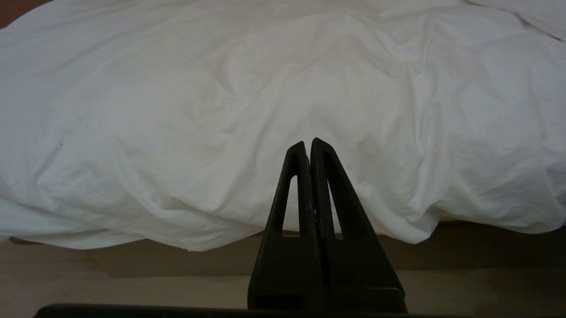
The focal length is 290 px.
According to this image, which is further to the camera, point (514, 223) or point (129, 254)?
point (129, 254)

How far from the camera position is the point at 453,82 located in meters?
0.422

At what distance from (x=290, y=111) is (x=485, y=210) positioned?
0.317m

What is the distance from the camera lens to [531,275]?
77.3 centimetres

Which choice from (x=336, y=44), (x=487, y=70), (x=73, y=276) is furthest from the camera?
(x=73, y=276)

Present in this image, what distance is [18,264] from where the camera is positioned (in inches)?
38.89

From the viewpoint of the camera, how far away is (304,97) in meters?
0.424

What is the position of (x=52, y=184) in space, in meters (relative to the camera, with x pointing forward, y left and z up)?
(0.451, 0.368, -0.036)

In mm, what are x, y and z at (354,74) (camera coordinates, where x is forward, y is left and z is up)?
(438, -108, 134)

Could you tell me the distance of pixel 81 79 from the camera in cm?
53.7

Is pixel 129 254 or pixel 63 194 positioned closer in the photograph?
pixel 63 194

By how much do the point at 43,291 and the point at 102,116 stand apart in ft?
2.661

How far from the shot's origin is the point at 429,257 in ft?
2.547

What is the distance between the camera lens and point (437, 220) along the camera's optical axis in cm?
43.6

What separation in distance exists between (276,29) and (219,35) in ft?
0.421

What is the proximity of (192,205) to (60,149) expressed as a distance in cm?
24.0

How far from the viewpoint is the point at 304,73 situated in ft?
1.471

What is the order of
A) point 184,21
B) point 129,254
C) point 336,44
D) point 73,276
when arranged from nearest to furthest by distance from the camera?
point 336,44 < point 184,21 < point 129,254 < point 73,276

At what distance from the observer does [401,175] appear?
1.347 feet

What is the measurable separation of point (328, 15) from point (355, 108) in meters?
0.302

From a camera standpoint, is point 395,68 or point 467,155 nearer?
point 467,155

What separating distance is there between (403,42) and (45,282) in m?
1.232

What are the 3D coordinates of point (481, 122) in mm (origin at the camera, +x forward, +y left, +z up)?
(391, -272, 54)
